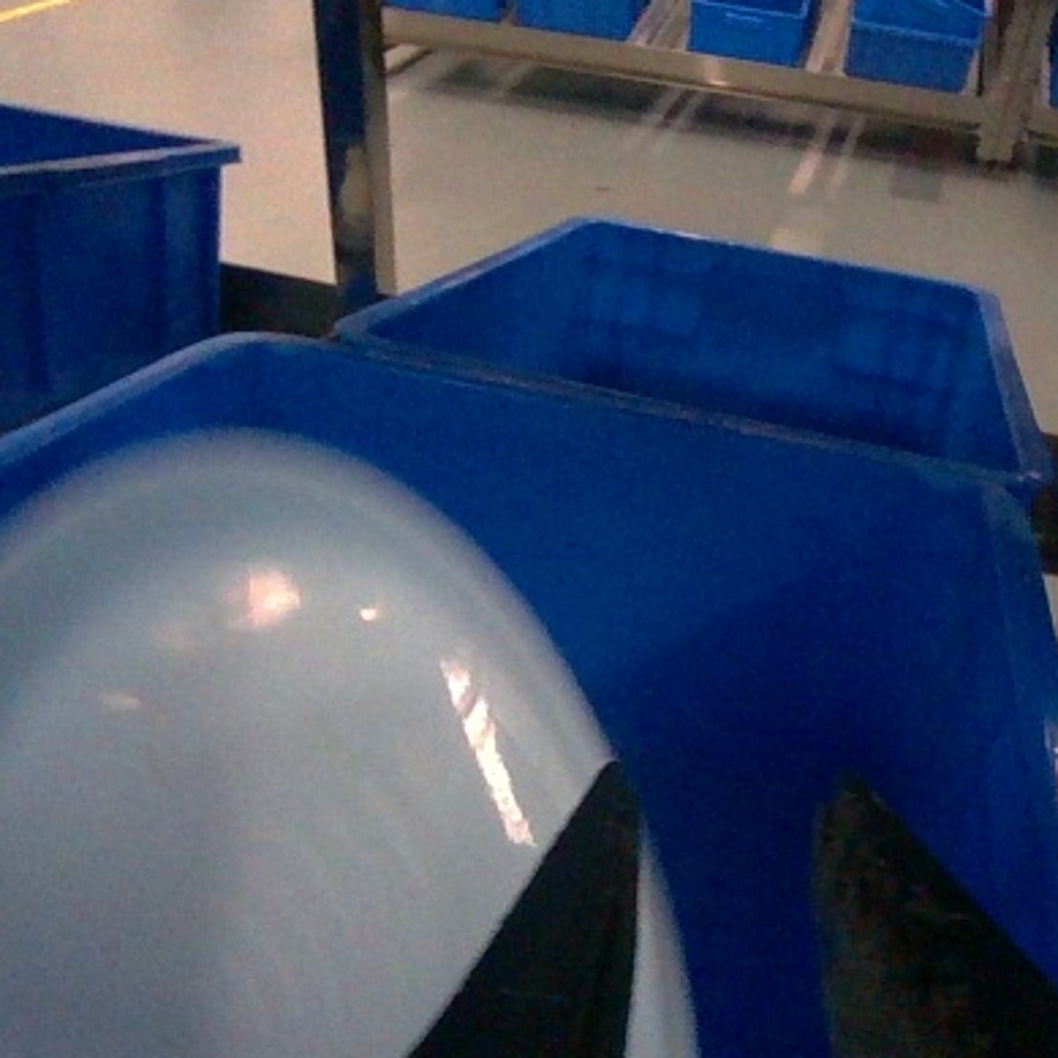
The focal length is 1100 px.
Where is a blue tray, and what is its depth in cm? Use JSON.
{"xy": [809, 344], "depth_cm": 86.2}
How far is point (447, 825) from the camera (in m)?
0.161
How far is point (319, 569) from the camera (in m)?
0.175
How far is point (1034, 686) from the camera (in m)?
0.306
